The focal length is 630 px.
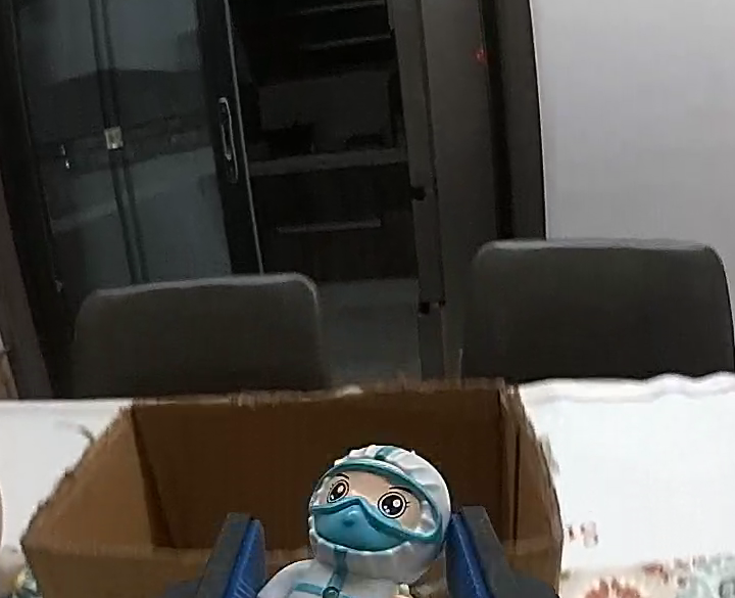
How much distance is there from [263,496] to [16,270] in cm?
166.8

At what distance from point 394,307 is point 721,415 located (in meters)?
2.636

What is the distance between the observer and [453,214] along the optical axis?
166.9 centimetres

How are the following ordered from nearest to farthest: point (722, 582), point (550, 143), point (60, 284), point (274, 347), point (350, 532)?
point (350, 532) < point (722, 582) < point (274, 347) < point (550, 143) < point (60, 284)

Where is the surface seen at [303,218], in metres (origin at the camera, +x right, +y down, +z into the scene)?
(-0.349, -0.447, 3.446)

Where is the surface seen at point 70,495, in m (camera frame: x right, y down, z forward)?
(-0.147, 0.094, 0.275)

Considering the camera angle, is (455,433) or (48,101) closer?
(455,433)

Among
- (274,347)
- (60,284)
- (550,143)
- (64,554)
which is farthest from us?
(60,284)

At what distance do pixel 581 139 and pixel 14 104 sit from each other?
5.007 ft

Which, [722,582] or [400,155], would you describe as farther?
[400,155]

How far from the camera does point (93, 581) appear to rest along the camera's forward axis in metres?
0.229

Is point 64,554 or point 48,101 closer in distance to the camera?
point 64,554

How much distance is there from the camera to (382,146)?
3348 millimetres

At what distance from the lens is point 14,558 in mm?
397

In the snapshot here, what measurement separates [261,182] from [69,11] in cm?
195.5

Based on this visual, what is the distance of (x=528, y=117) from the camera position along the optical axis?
53.04 inches

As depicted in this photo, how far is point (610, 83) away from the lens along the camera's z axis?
1299mm

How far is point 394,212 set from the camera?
3.379 m

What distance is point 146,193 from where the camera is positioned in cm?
162.4

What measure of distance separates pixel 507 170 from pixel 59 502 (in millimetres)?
1373

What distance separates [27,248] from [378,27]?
7.479 feet

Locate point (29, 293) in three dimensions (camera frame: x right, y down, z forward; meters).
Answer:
(-1.041, -0.037, 1.748)

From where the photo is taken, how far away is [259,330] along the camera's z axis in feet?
2.524
